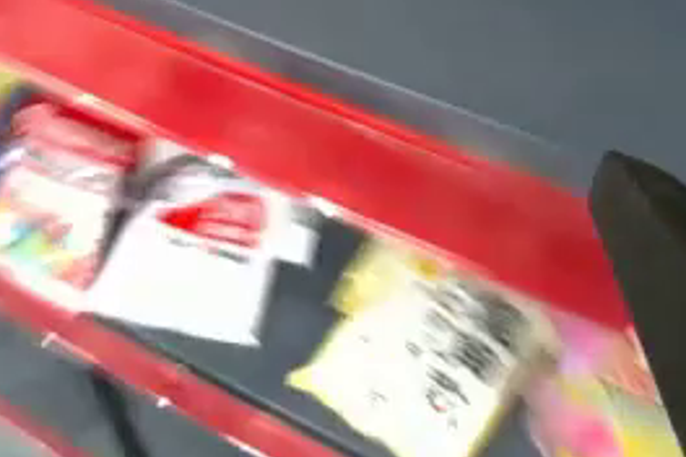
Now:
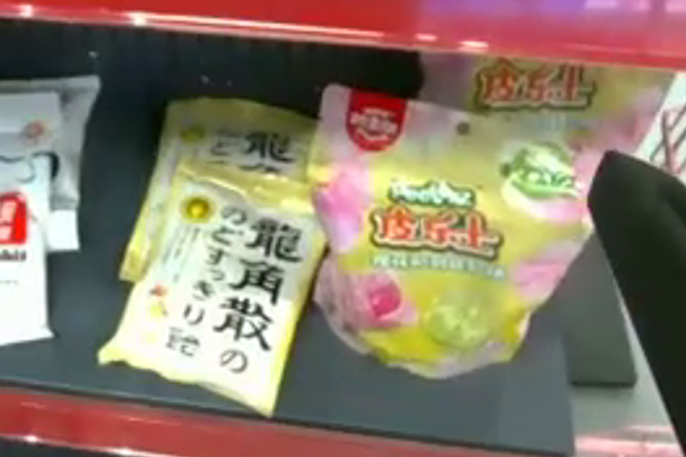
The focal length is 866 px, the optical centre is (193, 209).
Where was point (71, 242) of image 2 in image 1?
[302, 258]
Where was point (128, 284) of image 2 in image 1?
[339, 315]
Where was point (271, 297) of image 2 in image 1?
[473, 377]
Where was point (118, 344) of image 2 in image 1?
[310, 374]
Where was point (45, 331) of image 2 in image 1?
[251, 338]
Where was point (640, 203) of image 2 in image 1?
on the gripper
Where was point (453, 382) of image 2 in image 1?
out of view
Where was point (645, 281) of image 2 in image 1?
on the gripper
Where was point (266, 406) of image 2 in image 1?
out of view
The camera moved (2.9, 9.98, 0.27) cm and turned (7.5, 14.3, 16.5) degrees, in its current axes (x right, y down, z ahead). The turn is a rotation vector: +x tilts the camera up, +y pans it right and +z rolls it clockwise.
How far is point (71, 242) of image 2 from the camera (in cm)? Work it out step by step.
Same point in image 1: (302, 258)
Lens distortion: small
Corrected for the turn = (302, 258) rotated by (-7.5, -14.3, -16.5) degrees = (114, 370)
Parallax in y = 370 − 242 = 128 px
Pixels from centre = 370 − 209 = 161 px
Depth = (focal length × move down − pixels from centre × move ahead) ÷ parallax = (866 × 9.98 − 161 × 0.27) ÷ 128 = (8642.68 − 43.47) ÷ 128 = 8599.21 ÷ 128 = 67.2 cm
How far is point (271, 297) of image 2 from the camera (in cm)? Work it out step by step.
Same point in image 1: (473, 377)
Lens distortion: small
Corrected for the turn = (473, 377) rotated by (-7.5, -14.3, -16.5) degrees = (305, 430)
Parallax in y = 430 − 297 = 133 px
Pixels from centre = 430 − 209 = 221 px
Depth = (focal length × move down − pixels from centre × move ahead) ÷ parallax = (866 × 9.98 − 221 × 0.27) ÷ 133 = (8642.68 − 59.67) ÷ 133 = 8583.01 ÷ 133 = 64.5 cm
